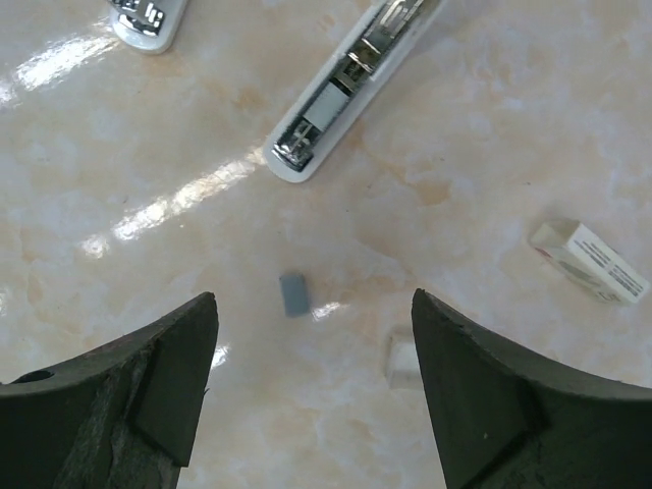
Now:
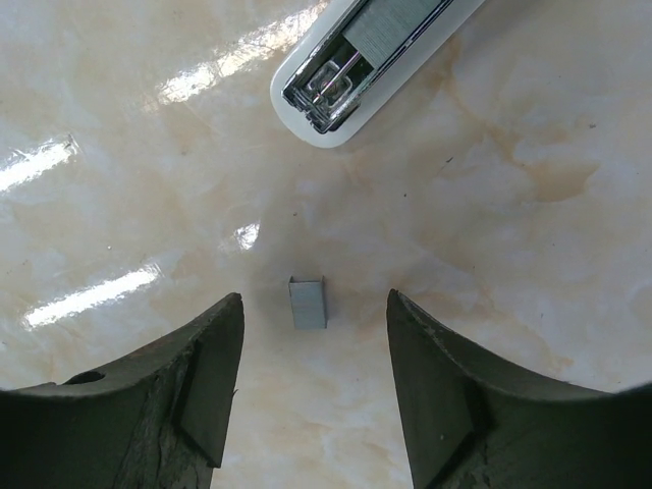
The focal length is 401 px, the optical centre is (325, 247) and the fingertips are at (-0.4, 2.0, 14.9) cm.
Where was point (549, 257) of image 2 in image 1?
[441, 240]
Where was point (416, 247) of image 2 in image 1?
[360, 245]
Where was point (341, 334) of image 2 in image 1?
[320, 319]
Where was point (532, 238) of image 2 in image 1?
[427, 229]
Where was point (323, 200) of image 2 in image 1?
[296, 221]
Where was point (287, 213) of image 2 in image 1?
[274, 232]
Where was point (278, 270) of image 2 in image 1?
[270, 274]
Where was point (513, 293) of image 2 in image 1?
[427, 269]
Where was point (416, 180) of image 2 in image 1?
[352, 201]
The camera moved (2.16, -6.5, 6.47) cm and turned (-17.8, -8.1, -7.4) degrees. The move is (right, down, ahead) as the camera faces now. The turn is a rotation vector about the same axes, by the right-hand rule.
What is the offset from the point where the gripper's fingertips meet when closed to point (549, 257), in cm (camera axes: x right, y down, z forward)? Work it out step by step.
In image 1: (441, 240)
Lens distortion: small
With the camera's turn undone = (441, 240) rotated by (17.8, 8.1, 7.4) degrees = (522, 128)
Parallax in y = 128 − 257 = -129 px
Pixels from centre = 128 − 247 = -119 px
Depth = (focal length × move down − pixels from centre × move ahead) ÷ parallax = (401 × (-6.5) − (-119) × 6.47) ÷ (-129) = (-2606.5 − (-769.93)) ÷ (-129) = -1836.57 ÷ (-129) = 14.2 cm
Right of the camera = (x − centre x) × depth ÷ focal length = (549 − 325) × 14.2 ÷ 401 = 7.9 cm
Down from the camera = (y − centre y) × depth ÷ focal length = (257 − 247) × 14.2 ÷ 401 = 0.4 cm
From the fingertips = (right, down, depth) − fingertips = (7.9, 0.4, 14.2) − (-0.4, 2.0, 14.9) = (8.3, -1.6, -0.7) cm
Would the fingertips close on that exact spot? no
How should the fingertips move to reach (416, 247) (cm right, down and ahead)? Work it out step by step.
In image 1: (360, 245)
Lens distortion: small
With the camera's turn undone = (360, 245) rotated by (17.8, 8.1, 7.4) degrees = (430, 123)
Parallax in y = 123 − 247 = -124 px
Pixels from centre = 123 − 247 = -124 px
Depth = (focal length × move down − pixels from centre × move ahead) ÷ parallax = (401 × (-6.5) − (-124) × 6.47) ÷ (-124) = (-2606.5 − (-802.28)) ÷ (-124) = -1804.22 ÷ (-124) = 14.6 cm
Right of the camera = (x − centre x) × depth ÷ focal length = (416 − 325) × 14.6 ÷ 401 = 3.3 cm
Down from the camera = (y − centre y) × depth ÷ focal length = (247 − 247) × 14.6 ÷ 401 = 0.0 cm
From the fingertips = (right, down, depth) − fingertips = (3.3, 0.0, 14.6) − (-0.4, 2.0, 14.9) = (3.7, -2.0, -0.3) cm
Would the fingertips close on that exact spot? maybe
